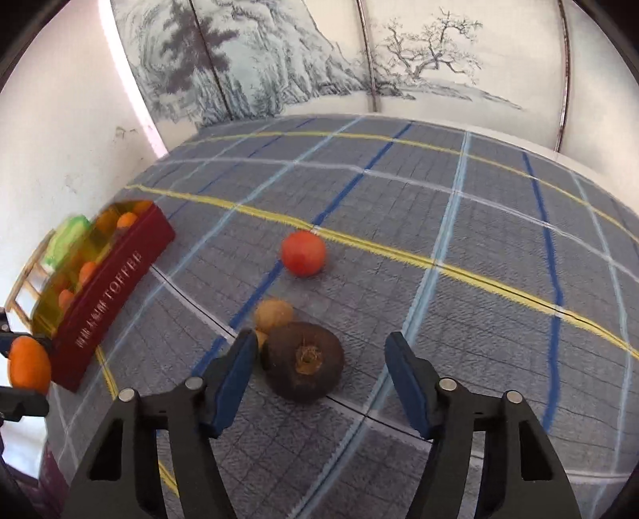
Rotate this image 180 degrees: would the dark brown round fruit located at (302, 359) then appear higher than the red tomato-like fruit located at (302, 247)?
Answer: yes
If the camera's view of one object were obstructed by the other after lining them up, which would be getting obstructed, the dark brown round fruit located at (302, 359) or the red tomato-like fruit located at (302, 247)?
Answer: the red tomato-like fruit
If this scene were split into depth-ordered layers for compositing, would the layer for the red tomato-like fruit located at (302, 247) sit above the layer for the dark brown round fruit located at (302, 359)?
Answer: no
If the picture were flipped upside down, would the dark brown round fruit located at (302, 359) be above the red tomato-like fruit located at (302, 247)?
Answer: yes
